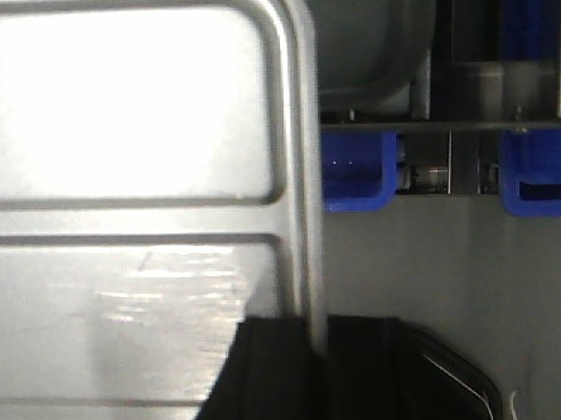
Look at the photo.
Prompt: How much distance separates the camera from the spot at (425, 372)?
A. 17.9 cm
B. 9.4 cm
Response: B

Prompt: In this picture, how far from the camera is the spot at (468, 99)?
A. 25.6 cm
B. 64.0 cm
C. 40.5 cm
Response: A

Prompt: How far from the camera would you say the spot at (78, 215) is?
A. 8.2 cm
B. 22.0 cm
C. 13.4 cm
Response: C

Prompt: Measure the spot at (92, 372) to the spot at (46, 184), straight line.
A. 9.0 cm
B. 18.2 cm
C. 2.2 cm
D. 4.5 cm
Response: D

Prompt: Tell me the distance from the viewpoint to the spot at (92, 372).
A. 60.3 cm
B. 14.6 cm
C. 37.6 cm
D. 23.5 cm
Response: B

